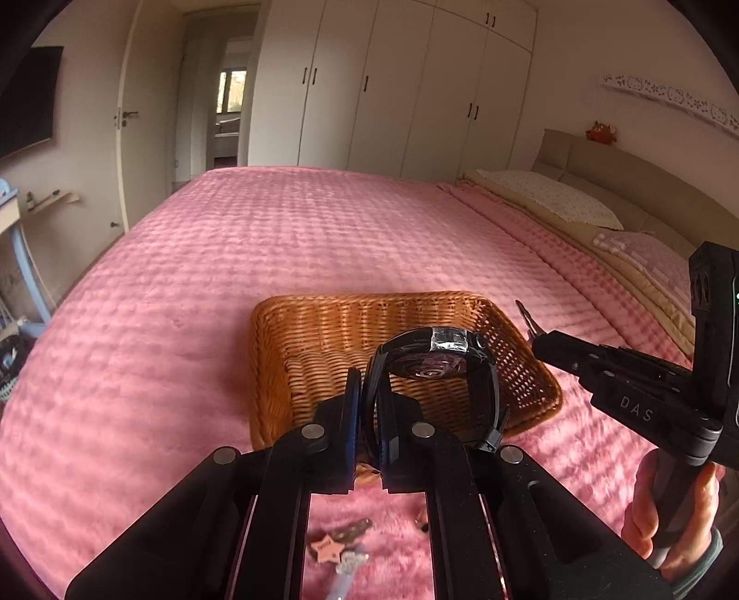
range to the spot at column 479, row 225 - 86.8 cm
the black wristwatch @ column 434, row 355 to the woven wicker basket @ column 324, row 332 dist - 20.4 cm
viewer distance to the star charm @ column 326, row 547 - 14.5 cm
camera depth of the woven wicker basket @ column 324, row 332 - 30.5 cm
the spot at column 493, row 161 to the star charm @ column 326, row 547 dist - 256.9 cm
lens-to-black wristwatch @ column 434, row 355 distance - 11.6 cm
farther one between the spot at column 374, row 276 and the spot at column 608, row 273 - The spot at column 608, row 273
